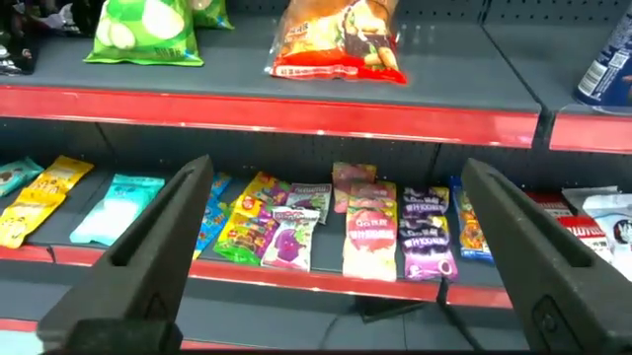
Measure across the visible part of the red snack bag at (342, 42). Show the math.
Physical span ~ 15.9 cm
Opposite edges: (275, 42), (395, 42)
Span in the image = 395 - 275 = 120 px
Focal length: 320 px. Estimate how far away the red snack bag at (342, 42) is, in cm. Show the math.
Depth = focal length * physical span / span in the image = 320 * 15.9 / 120 = 42.4 cm
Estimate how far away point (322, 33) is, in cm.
41.1
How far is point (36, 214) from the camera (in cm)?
81.0
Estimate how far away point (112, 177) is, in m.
0.895
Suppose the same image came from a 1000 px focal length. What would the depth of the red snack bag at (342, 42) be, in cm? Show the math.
Depth = focal length * physical span / span in the image = 1000 * 15.9 / 120 = 132.5 cm
